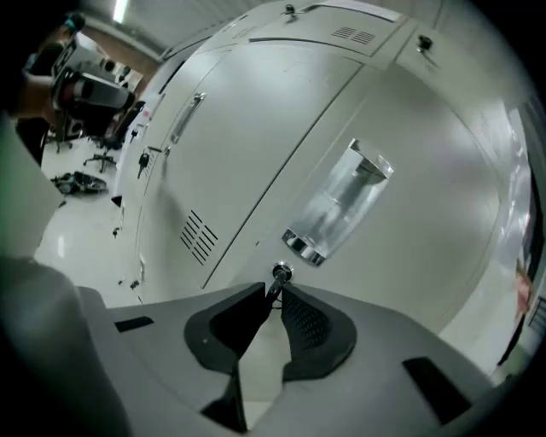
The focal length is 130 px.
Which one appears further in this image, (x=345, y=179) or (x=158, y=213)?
(x=158, y=213)

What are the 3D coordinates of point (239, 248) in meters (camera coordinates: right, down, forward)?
(-0.042, 0.036, 0.151)

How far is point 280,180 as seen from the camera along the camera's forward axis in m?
0.131

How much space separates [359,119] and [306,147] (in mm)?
67

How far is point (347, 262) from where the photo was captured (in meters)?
0.109

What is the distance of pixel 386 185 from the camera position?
95 millimetres

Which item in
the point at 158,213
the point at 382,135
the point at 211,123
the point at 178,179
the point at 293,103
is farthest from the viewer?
the point at 158,213

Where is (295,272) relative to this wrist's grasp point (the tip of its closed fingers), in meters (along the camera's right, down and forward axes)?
(0.029, 0.002, 0.018)

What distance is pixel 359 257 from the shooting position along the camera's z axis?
0.349 feet

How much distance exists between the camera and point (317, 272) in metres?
0.118

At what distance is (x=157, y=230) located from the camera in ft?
0.721

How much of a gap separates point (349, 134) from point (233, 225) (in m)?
0.163

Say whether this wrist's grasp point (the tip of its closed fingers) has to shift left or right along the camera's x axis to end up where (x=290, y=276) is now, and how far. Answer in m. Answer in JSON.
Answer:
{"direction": "right", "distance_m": 0.023}

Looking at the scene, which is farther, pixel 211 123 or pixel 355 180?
pixel 211 123

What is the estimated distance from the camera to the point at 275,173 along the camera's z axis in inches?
5.21

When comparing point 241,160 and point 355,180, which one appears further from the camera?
point 241,160

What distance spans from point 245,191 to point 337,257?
0.391 feet

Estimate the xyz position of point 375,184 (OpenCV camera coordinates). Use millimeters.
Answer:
(92, -31, 97)

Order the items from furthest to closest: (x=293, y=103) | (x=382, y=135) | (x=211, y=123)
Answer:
1. (x=211, y=123)
2. (x=293, y=103)
3. (x=382, y=135)

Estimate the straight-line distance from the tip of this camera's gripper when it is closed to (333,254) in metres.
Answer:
0.066

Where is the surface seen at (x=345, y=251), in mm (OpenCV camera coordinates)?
(66, 30, 110)

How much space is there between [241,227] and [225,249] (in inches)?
1.53

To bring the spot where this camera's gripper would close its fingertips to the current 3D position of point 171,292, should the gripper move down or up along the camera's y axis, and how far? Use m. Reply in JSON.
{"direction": "down", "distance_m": 0.110}

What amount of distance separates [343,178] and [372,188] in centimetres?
2.8

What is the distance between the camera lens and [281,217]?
0.435ft

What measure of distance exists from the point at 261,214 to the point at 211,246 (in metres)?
0.088

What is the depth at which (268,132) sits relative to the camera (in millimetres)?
132
